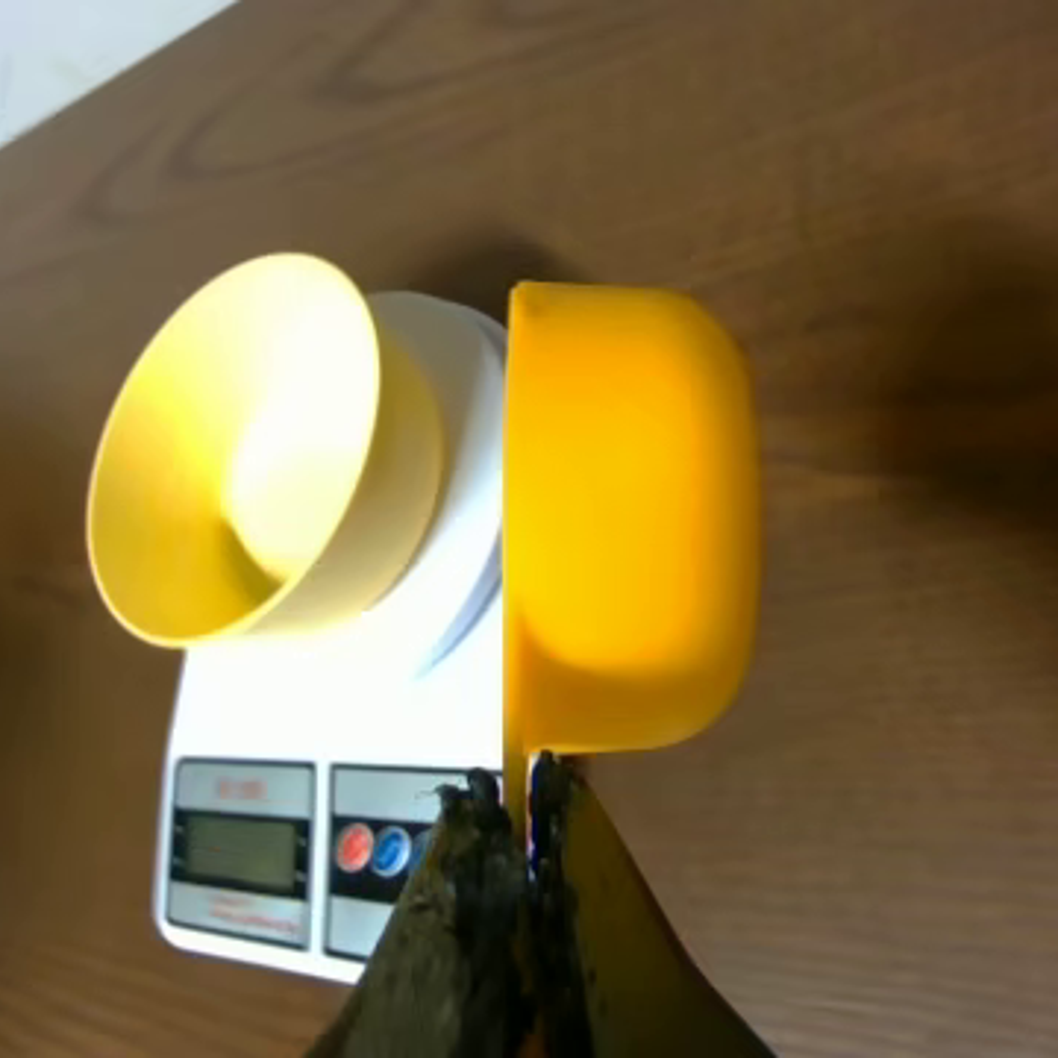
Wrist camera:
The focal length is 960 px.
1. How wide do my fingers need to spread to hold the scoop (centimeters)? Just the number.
2.8
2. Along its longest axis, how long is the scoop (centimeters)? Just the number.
5.2
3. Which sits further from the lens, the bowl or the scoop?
bowl
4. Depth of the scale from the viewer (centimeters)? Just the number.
29.6
